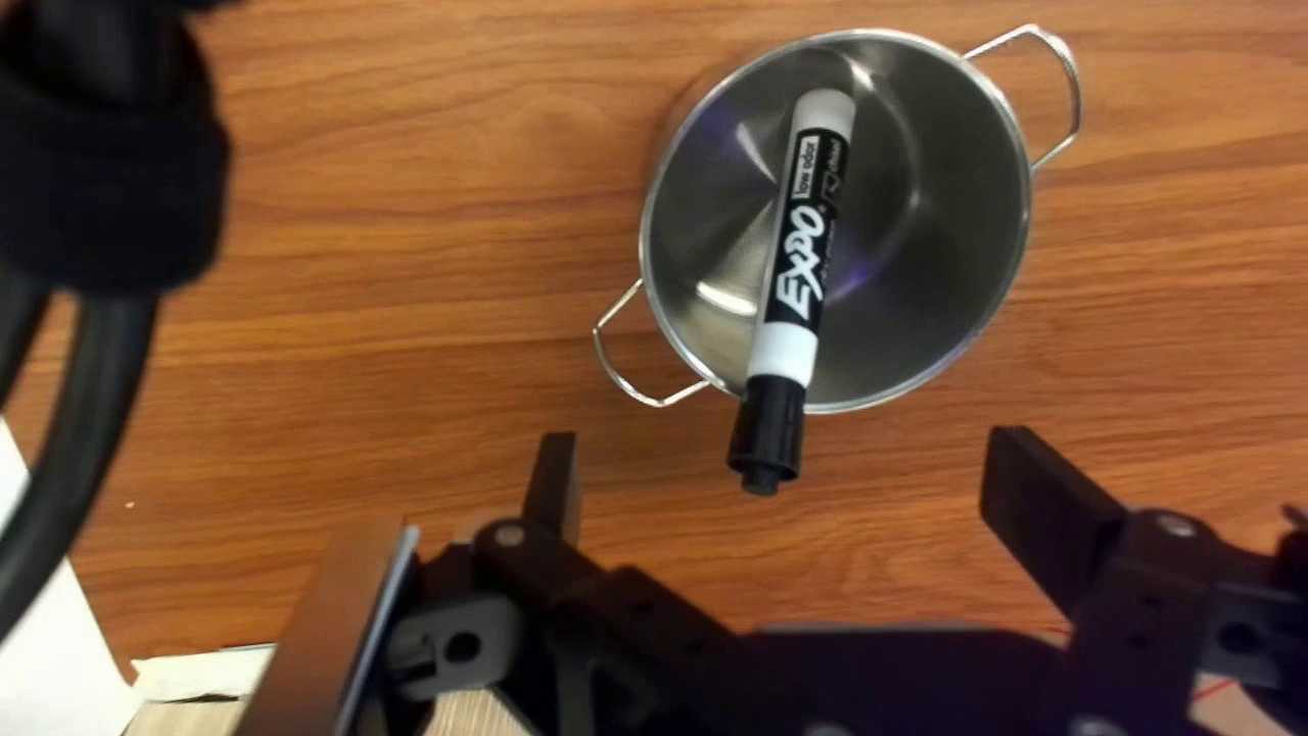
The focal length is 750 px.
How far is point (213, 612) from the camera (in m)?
0.324
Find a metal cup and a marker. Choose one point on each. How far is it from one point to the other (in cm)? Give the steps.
Metal cup: at (919, 275), depth ≈ 22.8 cm
Marker: at (802, 250), depth ≈ 20.8 cm
Offset in the image plane ≈ 3.9 cm
Depth offset = 22.8 - 20.8 = 2.0 cm
Distance = sqrt(offset in the image plane^2 + depth offset^2) = sqrt(3.9^2 + 2.0^2) = 4.4 cm
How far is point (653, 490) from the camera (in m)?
0.305
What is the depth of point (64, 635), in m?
0.327
